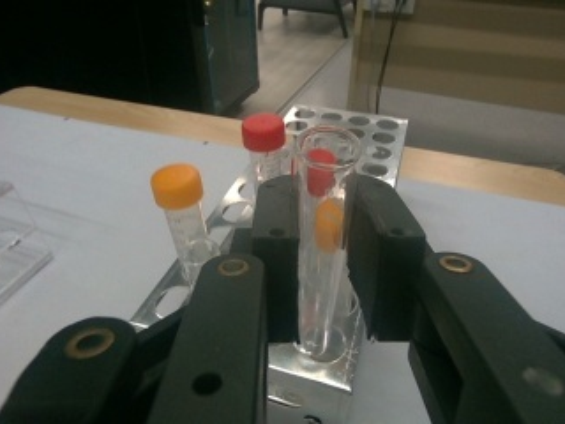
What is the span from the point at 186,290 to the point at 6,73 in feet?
4.225

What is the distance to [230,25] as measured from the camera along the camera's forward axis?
1723 millimetres

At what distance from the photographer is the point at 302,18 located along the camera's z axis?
3750mm

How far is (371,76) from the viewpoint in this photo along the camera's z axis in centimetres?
146.4

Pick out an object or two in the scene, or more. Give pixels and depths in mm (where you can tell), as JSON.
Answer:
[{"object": "red-capped tube", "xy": [263, 133], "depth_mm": 181}, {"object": "metal tube rack", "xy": [362, 133]}, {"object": "orange-capped tube", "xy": [179, 189], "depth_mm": 160}]

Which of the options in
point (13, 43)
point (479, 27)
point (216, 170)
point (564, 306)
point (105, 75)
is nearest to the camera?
point (564, 306)

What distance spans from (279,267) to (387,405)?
178 mm

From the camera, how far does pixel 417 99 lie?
2276 mm

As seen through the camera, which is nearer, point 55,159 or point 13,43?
point 55,159

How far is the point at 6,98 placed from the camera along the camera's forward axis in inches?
23.28

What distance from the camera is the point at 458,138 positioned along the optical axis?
190.9 centimetres

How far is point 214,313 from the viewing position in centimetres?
6.1

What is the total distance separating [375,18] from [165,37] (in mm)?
752

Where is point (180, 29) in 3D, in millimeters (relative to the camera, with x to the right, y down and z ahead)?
(-368, -663, 1399)

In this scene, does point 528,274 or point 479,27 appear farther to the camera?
point 479,27

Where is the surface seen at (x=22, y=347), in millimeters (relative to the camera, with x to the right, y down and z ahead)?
(-165, 86, 246)

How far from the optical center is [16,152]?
1.418 ft

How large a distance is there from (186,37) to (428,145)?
1195 mm
